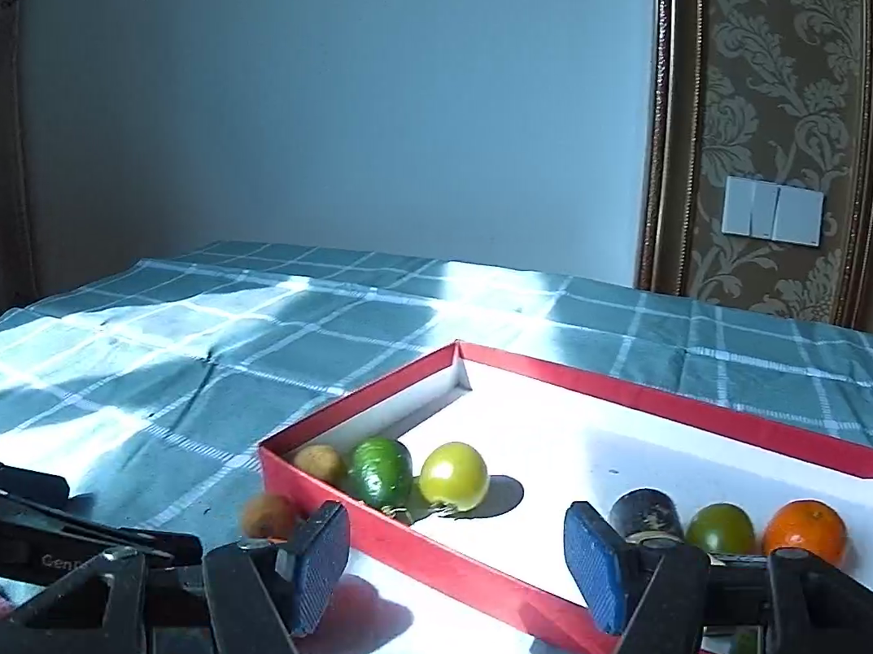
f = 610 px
Operator: Wiping the photo from its left edge toward its right edge, which gets reached sooner, the orange at [809, 525] or the green tomato at [456, 478]?
[A] the orange [B] the green tomato
Robot: [B]
Operator: To crop this photo so the orange at [809, 525] stays in but the green tomato at [456, 478] is cut off, which side should I trim from, left or right?
[A] right [B] left
Robot: [B]
